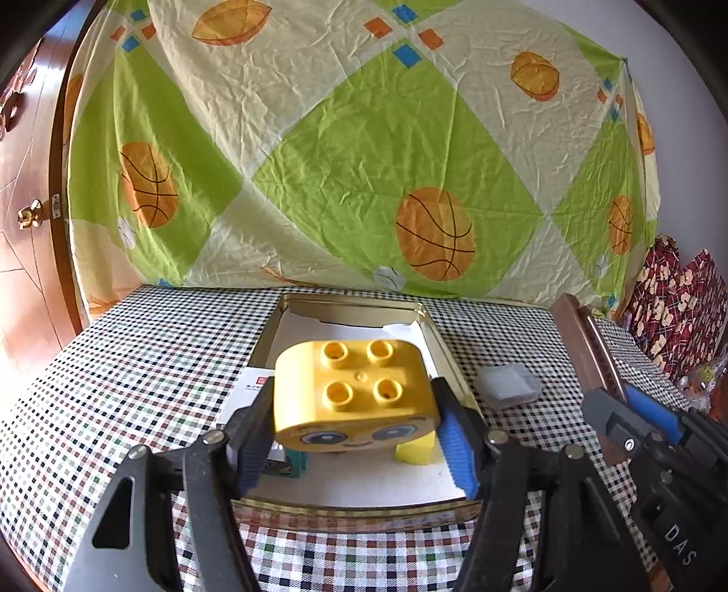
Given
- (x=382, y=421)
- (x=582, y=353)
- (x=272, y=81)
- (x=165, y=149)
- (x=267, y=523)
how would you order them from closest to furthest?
(x=382, y=421) → (x=582, y=353) → (x=267, y=523) → (x=272, y=81) → (x=165, y=149)

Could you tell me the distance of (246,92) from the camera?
30.4 cm

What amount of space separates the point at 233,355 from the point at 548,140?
65.5 cm

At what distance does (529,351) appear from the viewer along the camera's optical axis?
38.6 centimetres

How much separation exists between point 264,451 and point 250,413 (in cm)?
1.4

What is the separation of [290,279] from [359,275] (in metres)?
0.123

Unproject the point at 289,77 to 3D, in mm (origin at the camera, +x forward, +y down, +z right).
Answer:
(301, -354, -100)

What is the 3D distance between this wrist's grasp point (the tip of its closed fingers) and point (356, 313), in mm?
265

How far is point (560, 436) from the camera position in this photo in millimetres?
228

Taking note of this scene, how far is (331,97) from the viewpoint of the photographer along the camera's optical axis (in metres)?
0.326

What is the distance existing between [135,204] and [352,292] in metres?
0.444

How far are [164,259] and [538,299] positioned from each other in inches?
30.03

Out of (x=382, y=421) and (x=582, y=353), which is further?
(x=582, y=353)

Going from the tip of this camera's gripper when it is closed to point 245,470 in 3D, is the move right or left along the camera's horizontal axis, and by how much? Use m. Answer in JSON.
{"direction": "left", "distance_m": 0.033}

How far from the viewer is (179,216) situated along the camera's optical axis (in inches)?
15.42

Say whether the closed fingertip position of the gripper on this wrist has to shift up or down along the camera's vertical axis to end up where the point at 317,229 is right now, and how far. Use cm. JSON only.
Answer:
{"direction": "up", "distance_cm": 16.7}

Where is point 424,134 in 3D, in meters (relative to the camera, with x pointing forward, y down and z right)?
(0.364, -0.277, 0.108)

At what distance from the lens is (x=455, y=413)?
8.9 centimetres

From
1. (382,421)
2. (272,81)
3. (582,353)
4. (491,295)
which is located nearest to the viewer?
(382,421)

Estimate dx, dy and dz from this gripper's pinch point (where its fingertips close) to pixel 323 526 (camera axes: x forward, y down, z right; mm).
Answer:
(12, 107, -21)

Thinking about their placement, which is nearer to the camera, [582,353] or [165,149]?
[582,353]

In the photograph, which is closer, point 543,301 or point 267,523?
point 267,523

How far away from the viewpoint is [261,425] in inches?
3.31

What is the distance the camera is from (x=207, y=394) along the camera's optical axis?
251 millimetres

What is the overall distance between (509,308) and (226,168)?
601 millimetres

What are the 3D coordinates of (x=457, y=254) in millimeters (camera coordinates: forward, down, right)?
(459, -100, 179)

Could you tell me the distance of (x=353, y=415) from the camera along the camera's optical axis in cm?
8.2
